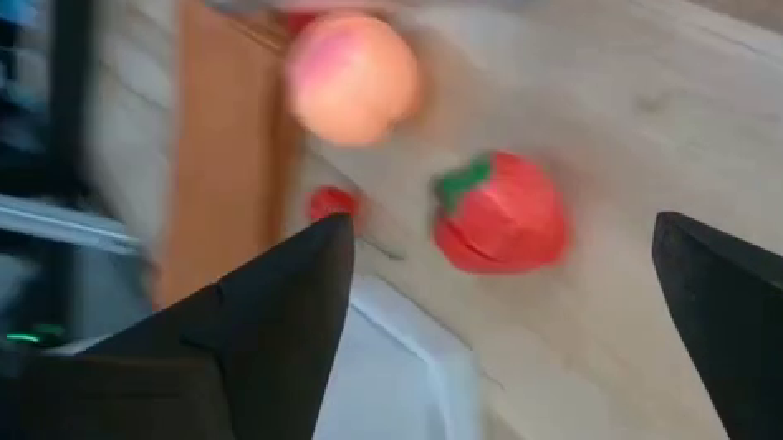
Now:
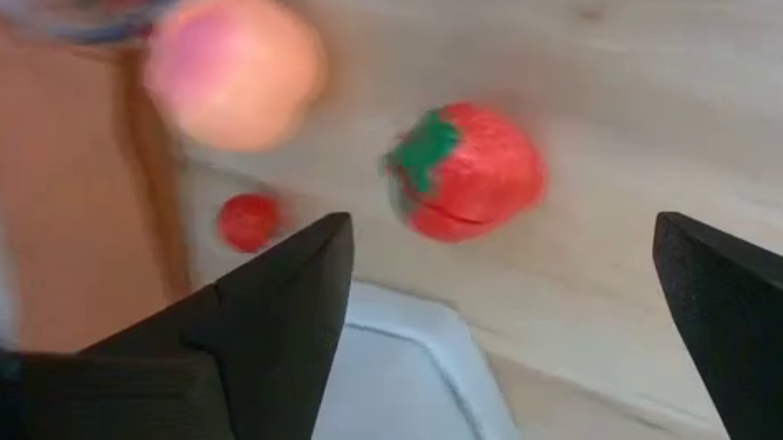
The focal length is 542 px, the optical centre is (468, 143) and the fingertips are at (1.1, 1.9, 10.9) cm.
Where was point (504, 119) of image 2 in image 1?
[540, 175]
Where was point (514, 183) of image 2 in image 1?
[529, 232]
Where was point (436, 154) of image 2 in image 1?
[468, 187]
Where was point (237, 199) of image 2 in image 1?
[326, 188]
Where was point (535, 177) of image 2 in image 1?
[556, 234]
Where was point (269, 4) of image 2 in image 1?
[390, 36]
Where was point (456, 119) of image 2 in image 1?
[495, 162]
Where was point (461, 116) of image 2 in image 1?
[501, 160]
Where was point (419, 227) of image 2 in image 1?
[443, 249]
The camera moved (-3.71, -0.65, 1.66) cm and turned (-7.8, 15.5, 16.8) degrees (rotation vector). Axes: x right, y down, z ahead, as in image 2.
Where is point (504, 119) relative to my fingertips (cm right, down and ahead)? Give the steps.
Same point in image 1: (540, 175)
Lens distortion: small
Without the rotation = (540, 175) rotated by (7.8, -15.5, -16.8) degrees = (390, 101)
Disparity in x = 390 - 504 = -114 px
Pixels from centre = 390 - 468 = -78 px
Depth = (focal length · move right - pixels from centre · move ahead) / disparity = (542 · (-3.71) - (-78) · 1.66) / (-114) = (-2010.82 - (-129.48)) / (-114) = -1881.34 / (-114) = 16.5 cm
Right of the camera = (x - centre x) · depth / focal length = (504 - 468) · 16.5 / 542 = 1.1 cm
Down from the camera = (y - centre y) · depth / focal length = (119 - 143) · 16.5 / 542 = -0.7 cm
From the fingertips = (right, down, depth) - fingertips = (1.1, -0.7, 16.5) - (1.1, 1.9, 10.9) = (0.0, -2.6, 5.6) cm
Between the fingers? no
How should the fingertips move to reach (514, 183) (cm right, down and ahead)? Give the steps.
Same point in image 1: (529, 232)
Lens distortion: small
Without the rotation = (529, 232) rotated by (7.8, -15.5, -16.8) degrees = (396, 158)
Disparity in x = 396 - 514 = -118 px
Pixels from centre = 396 - 468 = -72 px
Depth = (focal length · move right - pixels from centre · move ahead) / disparity = (542 · (-3.71) - (-72) · 1.66) / (-118) = (-2010.82 - (-119.52)) / (-118) = -1891.3 / (-118) = 16.0 cm
Right of the camera = (x - centre x) · depth / focal length = (514 - 468) · 16.0 / 542 = 1.4 cm
Down from the camera = (y - centre y) · depth / focal length = (183 - 143) · 16.0 / 542 = 1.2 cm
From the fingertips = (right, down, depth) - fingertips = (1.4, 1.2, 16.0) - (1.1, 1.9, 10.9) = (0.3, -0.7, 5.1) cm
Between the fingers? no
